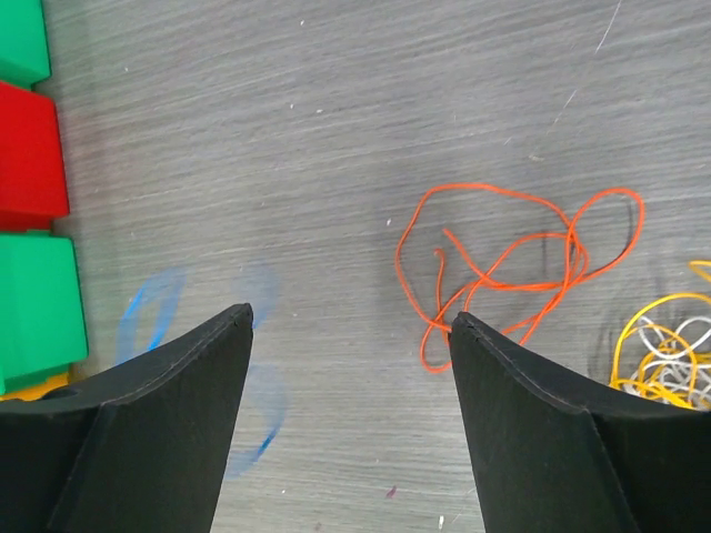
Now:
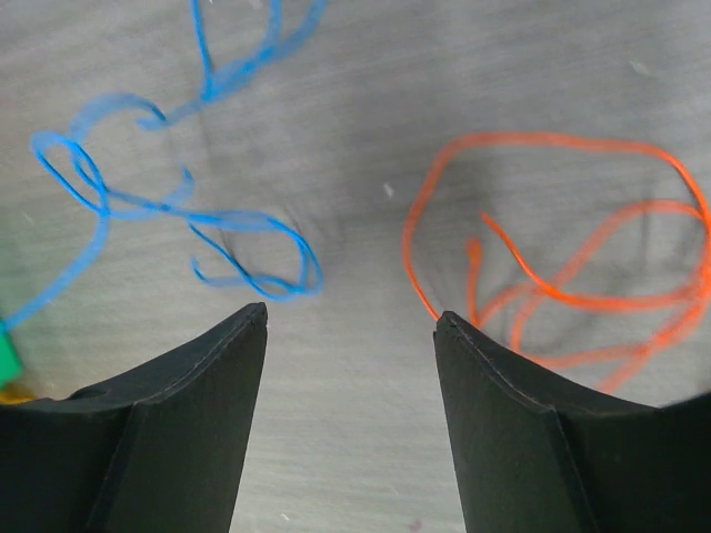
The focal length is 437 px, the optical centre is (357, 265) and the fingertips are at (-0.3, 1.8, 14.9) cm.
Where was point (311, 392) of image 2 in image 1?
[320, 371]
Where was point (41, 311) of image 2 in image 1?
[121, 306]
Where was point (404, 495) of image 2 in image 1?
[384, 463]
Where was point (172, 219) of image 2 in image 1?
[239, 236]
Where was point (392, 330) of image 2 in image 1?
[385, 319]
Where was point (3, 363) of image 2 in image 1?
[76, 348]
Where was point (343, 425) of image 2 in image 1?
[342, 400]
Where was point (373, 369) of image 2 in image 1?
[368, 350]
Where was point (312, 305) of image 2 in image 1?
[328, 301]
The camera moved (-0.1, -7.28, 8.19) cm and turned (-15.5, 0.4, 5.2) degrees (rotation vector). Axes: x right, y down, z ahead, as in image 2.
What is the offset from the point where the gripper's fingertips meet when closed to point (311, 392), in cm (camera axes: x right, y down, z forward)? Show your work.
Same point in image 1: (320, 371)
Lens distortion: small
With the camera's turn undone = (320, 371) rotated by (15.5, -0.4, -5.2) degrees = (322, 254)
Disparity in y = 254 - 392 = -138 px
Pixels from centre = 254 - 265 = -11 px
Depth = (focal length × move down - pixels from centre × move ahead) / disparity = (437 × (-7.28) - (-11) × 8.19) / (-138) = (-3181.36 - (-90.09)) / (-138) = -3091.27 / (-138) = 22.4 cm
Right of the camera = (x - centre x) × depth / focal length = (311 - 357) × 22.4 / 437 = -2.4 cm
Down from the camera = (y - centre y) × depth / focal length = (392 - 265) × 22.4 / 437 = 6.5 cm
Offset = (right, down, depth) - fingertips = (-2.4, 6.5, 22.4) - (-0.3, 1.8, 14.9) = (-2.1, 4.7, 7.5) cm
Would closing now pinch that exact spot? no
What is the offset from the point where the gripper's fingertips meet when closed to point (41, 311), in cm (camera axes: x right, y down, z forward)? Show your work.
Same point in image 1: (121, 306)
Lens distortion: small
With the camera's turn undone = (121, 306) rotated by (15.5, -0.4, -5.2) degrees = (115, 209)
Disparity in y = 209 - 311 = -102 px
Pixels from centre = 209 - 265 = -56 px
Depth = (focal length × move down - pixels from centre × move ahead) / disparity = (437 × (-7.28) - (-56) × 8.19) / (-102) = (-3181.36 - (-458.64)) / (-102) = -2722.72 / (-102) = 26.7 cm
Right of the camera ≈ -19.6 cm
Down from the camera ≈ 2.8 cm
Offset = (right, down, depth) - fingertips = (-19.6, 2.8, 26.7) - (-0.3, 1.8, 14.9) = (-19.3, 1.0, 11.8) cm
Would closing now pinch that exact spot? no
